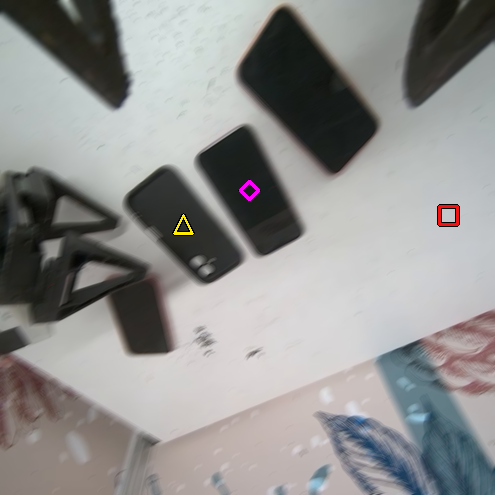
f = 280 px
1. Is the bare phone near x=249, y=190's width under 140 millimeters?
Yep.
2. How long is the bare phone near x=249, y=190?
Probably 144 millimeters.
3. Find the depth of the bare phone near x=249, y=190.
Around 332 millimeters.
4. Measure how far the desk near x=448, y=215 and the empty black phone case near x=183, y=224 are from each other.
Around 351 millimeters.
